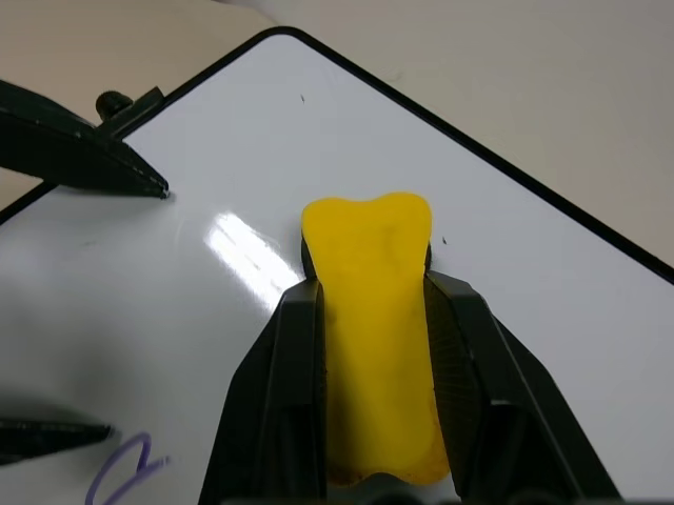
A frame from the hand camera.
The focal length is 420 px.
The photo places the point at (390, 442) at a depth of 9 centimeters.
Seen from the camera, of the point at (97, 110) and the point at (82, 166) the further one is the point at (97, 110).
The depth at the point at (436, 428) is 9 centimeters.
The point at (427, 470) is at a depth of 9 centimeters.
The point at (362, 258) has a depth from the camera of 10 centimeters.
